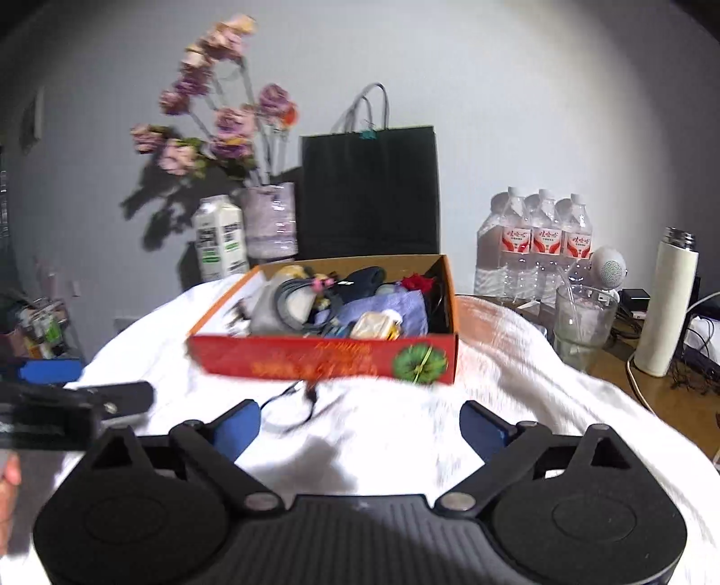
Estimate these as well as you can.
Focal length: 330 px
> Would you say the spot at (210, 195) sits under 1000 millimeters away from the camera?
yes
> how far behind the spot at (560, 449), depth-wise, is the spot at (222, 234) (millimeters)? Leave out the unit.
533
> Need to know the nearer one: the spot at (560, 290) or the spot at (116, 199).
spot at (560, 290)
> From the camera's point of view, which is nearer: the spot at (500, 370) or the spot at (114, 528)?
spot at (114, 528)
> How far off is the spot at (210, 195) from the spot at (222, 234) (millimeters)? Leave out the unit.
260
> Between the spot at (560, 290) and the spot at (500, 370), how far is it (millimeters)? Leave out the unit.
151
